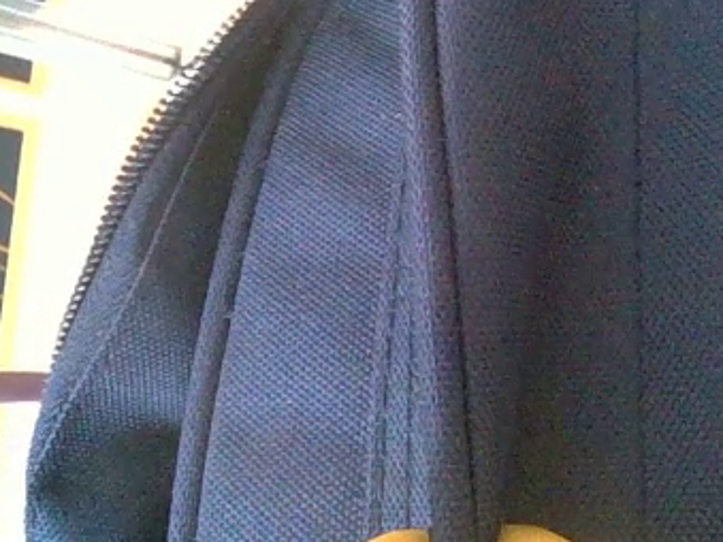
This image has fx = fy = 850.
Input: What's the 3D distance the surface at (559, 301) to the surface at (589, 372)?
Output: 0.4 in.
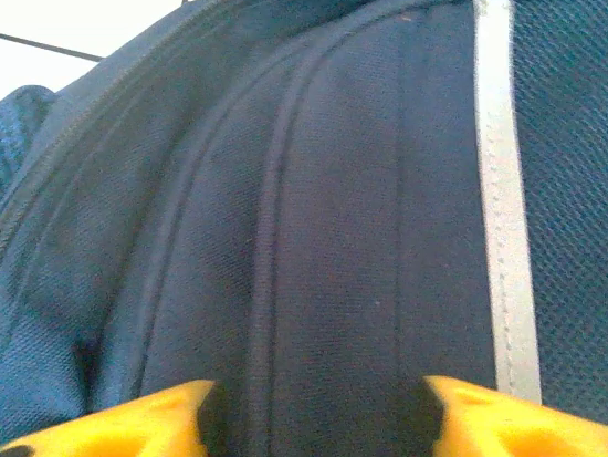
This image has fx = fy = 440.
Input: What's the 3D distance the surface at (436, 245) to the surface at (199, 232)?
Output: 2.1 in.
